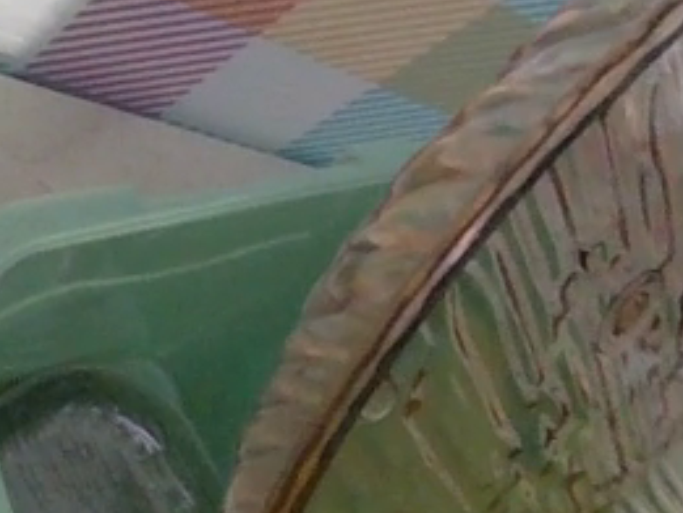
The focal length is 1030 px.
How much extra distance from the camera does the spot at pixel (346, 116) have compared with the spot at pixel (310, 435)?

53.9 cm

Give me the depth of the spot at pixel (234, 422).

47.1 cm

the camera and the spot at pixel (197, 90) less than 42 cm apart?

no

Are the camera and the spot at pixel (566, 380) separated by more than 40 cm?

no

Along the viewing direction, how far away is the spot at pixel (147, 511)?

43.8 cm

